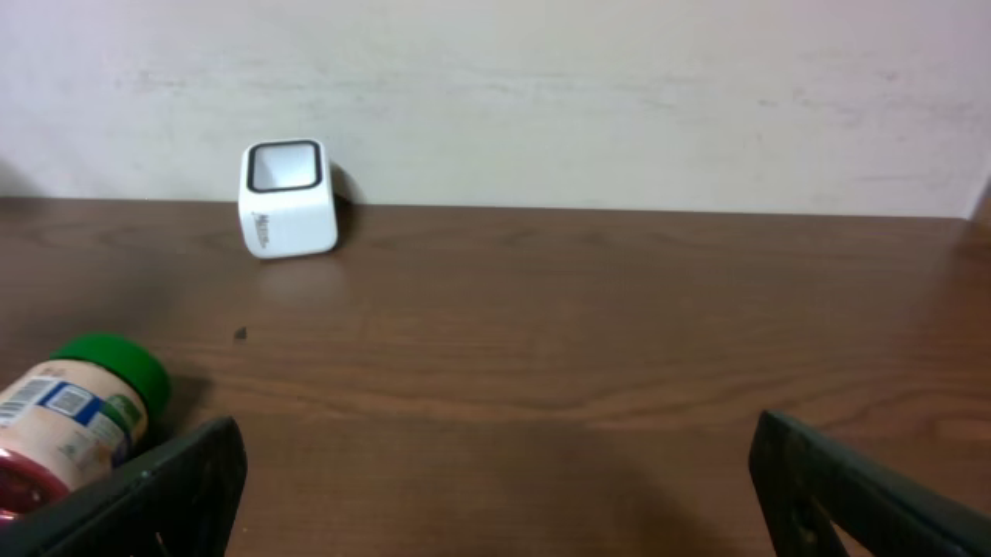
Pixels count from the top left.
How far does the scanner @ [290, 198] sit from the gripper fingertips?
A. 0.238 m
B. 0.438 m
B

How much reach is still needed along the approach axis to get level with the jar @ [70, 418]?
A. 0.293 m
B. 0.116 m
C. 0.184 m
B

What lateral correction lines the TCP up with the jar @ [70, 418]?
A. 0.203 m left
B. 0.203 m right
A

